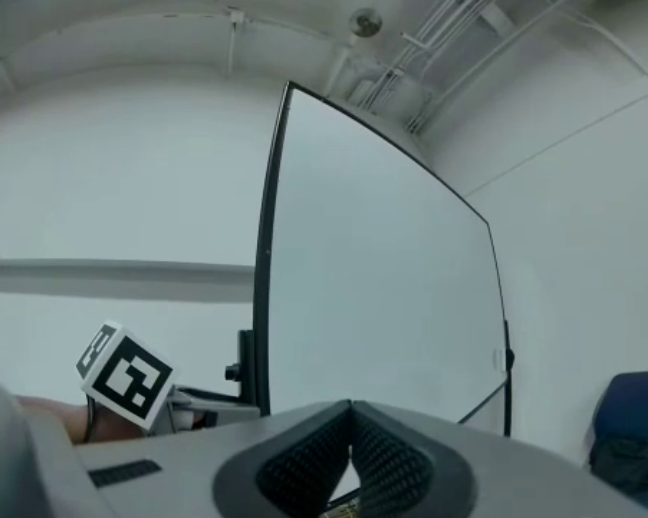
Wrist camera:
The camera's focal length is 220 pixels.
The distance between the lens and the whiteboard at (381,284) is 44.3 cm.
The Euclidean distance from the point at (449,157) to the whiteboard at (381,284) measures 185.2 cm.
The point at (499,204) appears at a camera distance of 122.4 cm.
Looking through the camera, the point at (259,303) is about 30.4 cm away.
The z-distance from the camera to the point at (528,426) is 72.0 cm.
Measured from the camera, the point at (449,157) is 168.1 cm away.
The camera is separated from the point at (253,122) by 131.1 cm.
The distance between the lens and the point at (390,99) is 173.5 cm.
